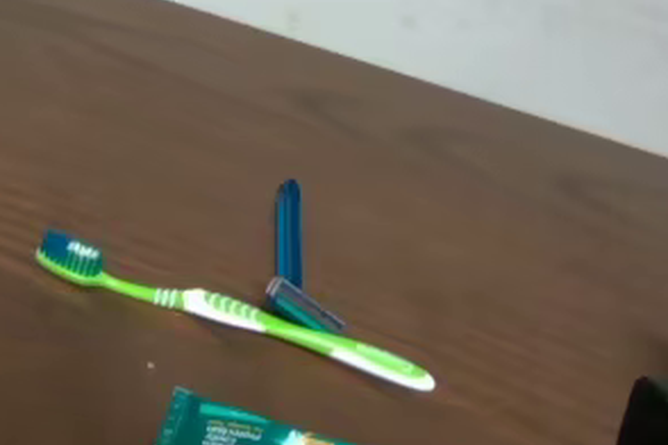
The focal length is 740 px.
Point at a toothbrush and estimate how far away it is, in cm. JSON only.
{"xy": [69, 257], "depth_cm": 32.9}
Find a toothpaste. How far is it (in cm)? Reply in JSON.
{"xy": [219, 441], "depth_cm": 26.8}
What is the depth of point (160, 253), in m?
0.360
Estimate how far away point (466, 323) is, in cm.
37.4
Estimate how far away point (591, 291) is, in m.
0.425
